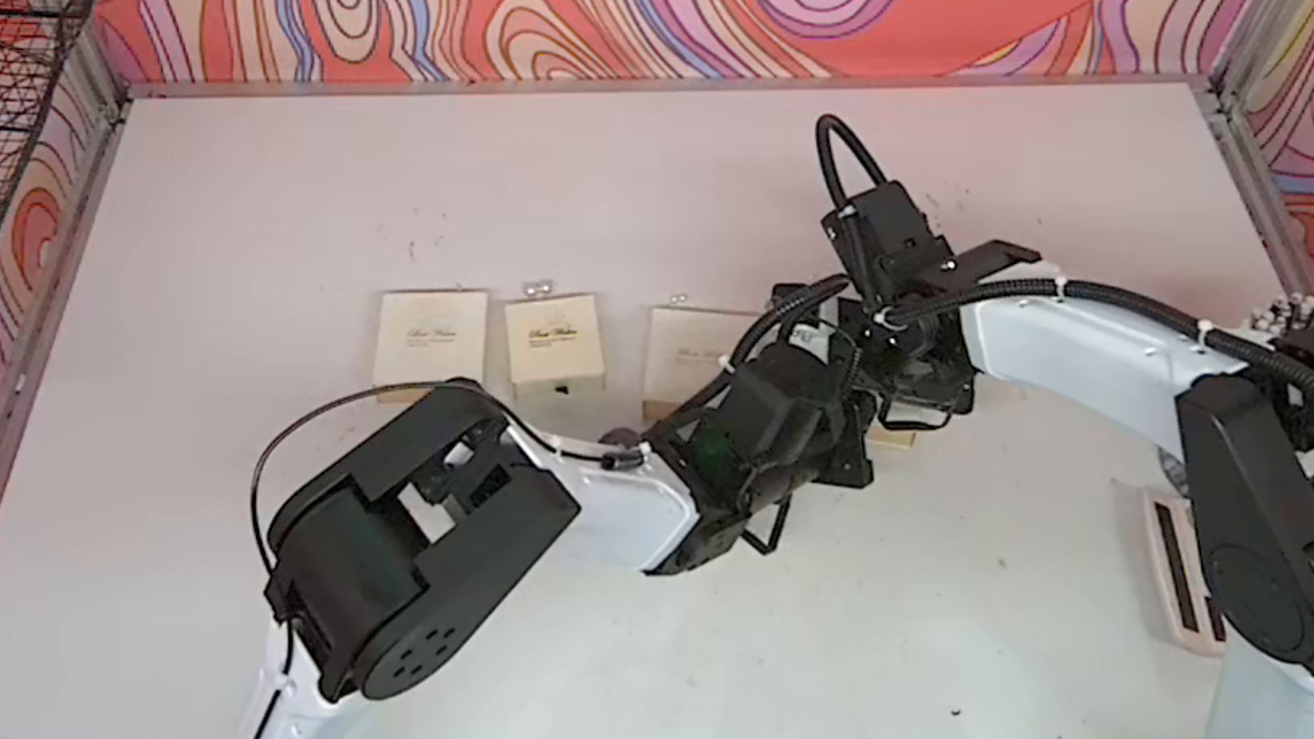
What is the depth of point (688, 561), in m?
0.731
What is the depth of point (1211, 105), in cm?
124.5
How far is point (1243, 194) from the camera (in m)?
1.168
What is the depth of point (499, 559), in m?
0.526
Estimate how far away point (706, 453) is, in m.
0.771
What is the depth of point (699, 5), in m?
1.192
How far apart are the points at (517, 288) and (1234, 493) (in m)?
0.652
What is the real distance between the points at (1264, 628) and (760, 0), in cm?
78.5
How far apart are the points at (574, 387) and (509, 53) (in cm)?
40.5
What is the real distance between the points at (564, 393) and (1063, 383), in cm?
44.9
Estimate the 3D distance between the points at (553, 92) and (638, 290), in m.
0.299
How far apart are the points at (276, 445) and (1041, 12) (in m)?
0.938
